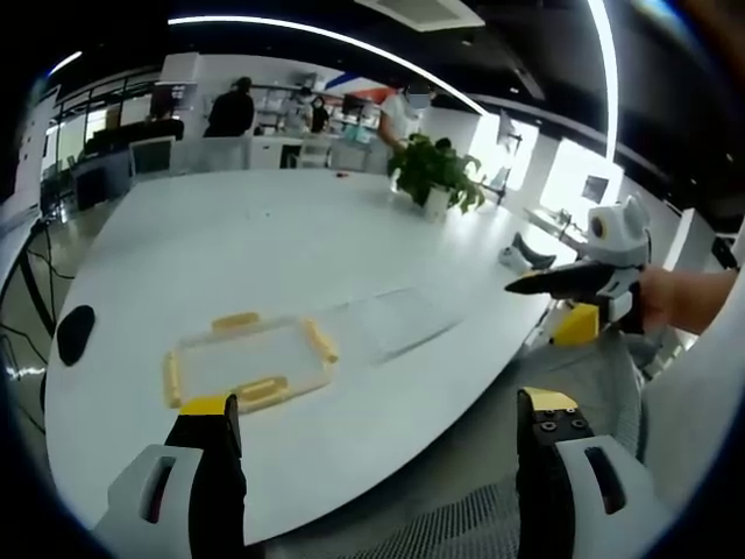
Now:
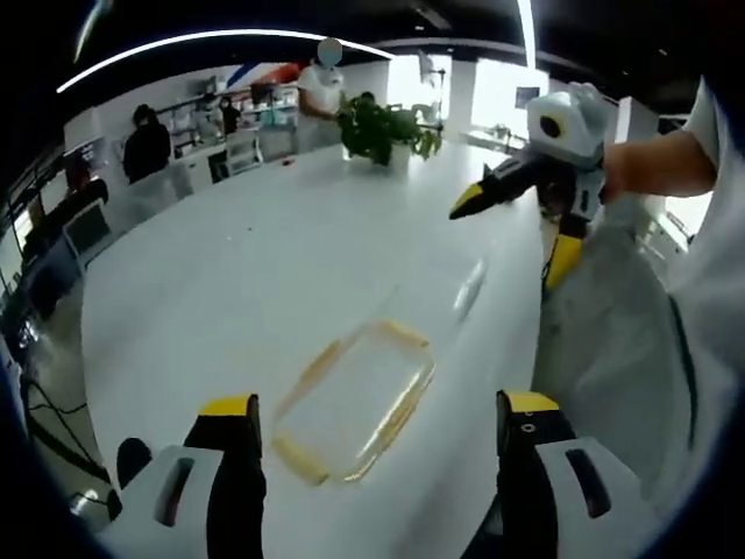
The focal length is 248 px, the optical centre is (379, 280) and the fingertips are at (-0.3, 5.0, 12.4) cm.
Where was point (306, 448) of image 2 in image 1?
[182, 376]
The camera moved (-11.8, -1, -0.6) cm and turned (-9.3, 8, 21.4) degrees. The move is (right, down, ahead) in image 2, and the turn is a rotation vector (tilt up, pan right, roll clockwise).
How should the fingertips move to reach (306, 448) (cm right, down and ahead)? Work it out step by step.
In image 1: (182, 376)
Lens distortion: too large to triangulate
Depth by eye ≈ 18.8 cm
Right of the camera ≈ -6.9 cm
Down from the camera ≈ 15.9 cm
From the fingertips = (right, down, depth) - fingertips = (-6.9, 15.9, 18.8) - (-0.3, 5.0, 12.4) = (-6.6, 10.9, 6.4) cm
Would closing now pinch that exact spot? no
